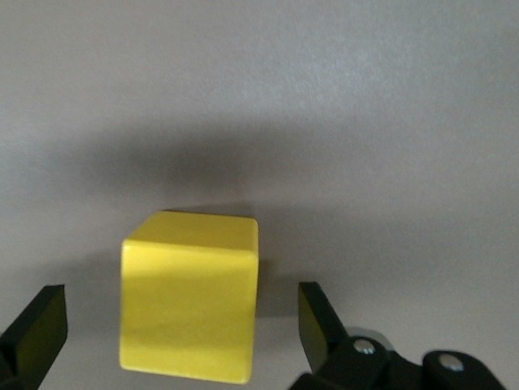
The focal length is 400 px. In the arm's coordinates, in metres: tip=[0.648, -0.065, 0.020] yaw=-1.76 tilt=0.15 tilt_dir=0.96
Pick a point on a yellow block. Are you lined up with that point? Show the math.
Yellow block: pixel (189, 262)
Spot straight below the gripper: (182, 290)
Offset right in the picture ≈ 0.006 m
Offset up in the picture ≈ 0.017 m
Picture right, in the arm's axes = (cos(yaw), sin(yaw)) = (cos(-1.76), sin(-1.76)) = (-0.188, -0.982)
Picture up, in the arm's axes = (-sin(yaw), cos(yaw)) = (0.982, -0.188)
Move = offset right × picture right + offset up × picture up = 0.006 × (-0.188, -0.982) + 0.017 × (0.982, -0.188) = (0.016, -0.009) m
New position = tip + move = (0.648, -0.065) + (0.016, -0.009) = (0.664, -0.074) m
Length of the move = √(0.016² + (-0.009)²) = 0.018 m
Lined up (within 0.02 m)? 0.018 < 0.02, so yes
